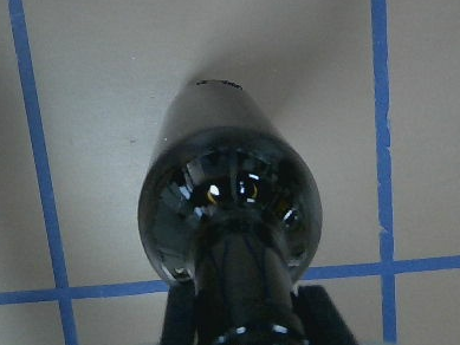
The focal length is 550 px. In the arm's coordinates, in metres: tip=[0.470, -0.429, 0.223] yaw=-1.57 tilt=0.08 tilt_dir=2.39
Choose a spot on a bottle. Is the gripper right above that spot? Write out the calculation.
Bottle: at (230, 200)
Spot straight below the gripper: (243, 150)
Gap right in the image: about -0.006 m
Gap up in the image: about 0.024 m, ignoring height (the point only appears below the landing spot because of the viewpoint)
Image right, in the arm's axes = (cos(yaw), sin(yaw)) = (cos(-1.57), sin(-1.57)) = (0.001, -1.000)
Image up, in the arm's axes = (-sin(yaw), cos(yaw)) = (1.000, 0.001)
Move = gap right * image right + gap up * image up = -0.006 * (0.001, -1.000) + 0.024 * (1.000, 0.001) = (0.024, 0.006) m
New position = tip + move = (0.470, -0.429) + (0.024, 0.006) = (0.494, -0.423) m
Distance to move = sqrt(0.024^2 + 0.006^2) = 0.025 m
Lined up (within 0.02 m)? 0.025 >= 0.02, so no
